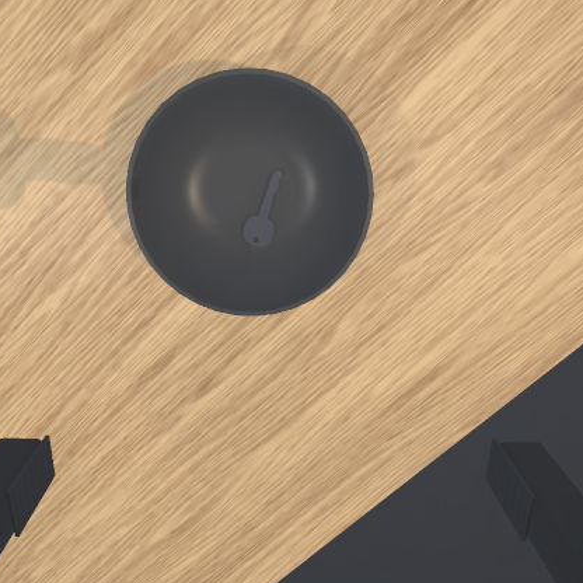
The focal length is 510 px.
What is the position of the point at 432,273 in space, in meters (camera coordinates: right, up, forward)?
(0.102, 0.013, 0.373)

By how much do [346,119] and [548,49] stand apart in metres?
0.148

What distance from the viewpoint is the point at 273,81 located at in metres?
0.290

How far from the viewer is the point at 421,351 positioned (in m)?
0.392

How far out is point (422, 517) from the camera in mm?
1433

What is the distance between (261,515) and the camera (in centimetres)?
43.4

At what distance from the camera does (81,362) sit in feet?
1.252

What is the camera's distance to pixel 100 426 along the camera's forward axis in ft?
1.313

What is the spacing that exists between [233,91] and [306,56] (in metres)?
0.058

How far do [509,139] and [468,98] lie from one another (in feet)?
0.131

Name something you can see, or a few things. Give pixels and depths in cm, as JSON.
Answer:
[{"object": "key", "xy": [262, 222], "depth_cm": 34.6}, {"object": "bowl", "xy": [226, 184], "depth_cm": 34.1}]

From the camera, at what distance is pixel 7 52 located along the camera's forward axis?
31.1cm

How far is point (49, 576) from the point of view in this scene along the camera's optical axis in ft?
1.461

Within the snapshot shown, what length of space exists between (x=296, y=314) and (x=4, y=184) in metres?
0.223

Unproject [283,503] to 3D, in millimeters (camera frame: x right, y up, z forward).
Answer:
(-7, -177, 432)
